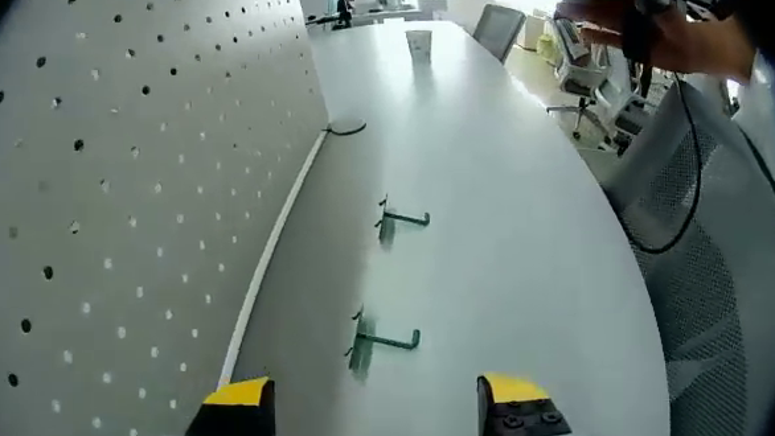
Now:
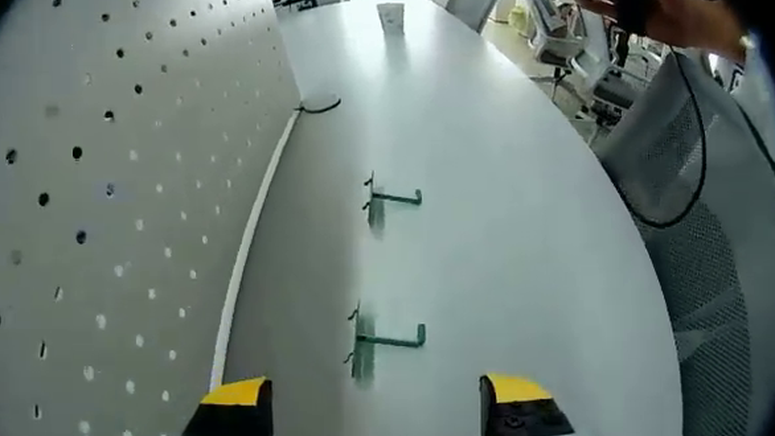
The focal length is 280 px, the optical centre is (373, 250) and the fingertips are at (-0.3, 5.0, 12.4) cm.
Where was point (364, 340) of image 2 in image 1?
[364, 338]
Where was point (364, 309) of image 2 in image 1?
[367, 312]
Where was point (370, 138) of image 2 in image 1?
[391, 161]
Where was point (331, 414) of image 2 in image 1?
[328, 401]
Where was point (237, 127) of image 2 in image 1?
[268, 144]
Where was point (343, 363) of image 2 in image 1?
[343, 356]
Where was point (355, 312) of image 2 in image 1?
[358, 314]
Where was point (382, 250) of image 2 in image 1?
[390, 263]
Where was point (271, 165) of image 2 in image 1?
[296, 184]
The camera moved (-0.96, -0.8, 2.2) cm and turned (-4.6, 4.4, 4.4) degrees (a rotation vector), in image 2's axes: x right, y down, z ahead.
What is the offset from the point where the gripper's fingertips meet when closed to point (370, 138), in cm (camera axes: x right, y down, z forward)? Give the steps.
In image 1: (391, 161)
Lens distortion: small
Corrected for the turn = (391, 161) rotated by (4.6, -4.4, -4.4) degrees = (362, 135)
Parallax in x = 362 - 370 = -8 px, too small to triangulate
Depth: about 27.4 cm
Right of the camera: about -0.3 cm
Down from the camera: about -11.6 cm
Offset = (right, down, depth) - fingertips = (-0.3, -11.6, 27.4) - (-0.3, 5.0, 12.4) = (0.0, -16.6, 15.0) cm
Between the fingers? no
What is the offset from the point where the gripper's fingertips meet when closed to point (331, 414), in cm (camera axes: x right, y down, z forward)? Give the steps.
In image 1: (328, 401)
Lens distortion: noticeable, but triangulation still works here
Corrected for the turn = (328, 401) rotated by (4.6, -4.4, -4.4) degrees = (319, 379)
Parallax in y = 379 - 414 = -35 px
Pixels from centre = 379 - 250 = 129 px
Depth = (focal length * move down - pixels from centre * move ahead) / parallax = (280 * (-0.8) - 129 * 2.2) / (-35) = (-224 - 283.8) / (-35) = -507.8 / (-35) = 14.5 cm
Right of the camera: about -2.5 cm
Down from the camera: about 9.8 cm
Offset = (right, down, depth) - fingertips = (-2.5, 9.8, 14.5) - (-0.3, 5.0, 12.4) = (-2.2, 4.8, 2.1) cm
Between the fingers? no
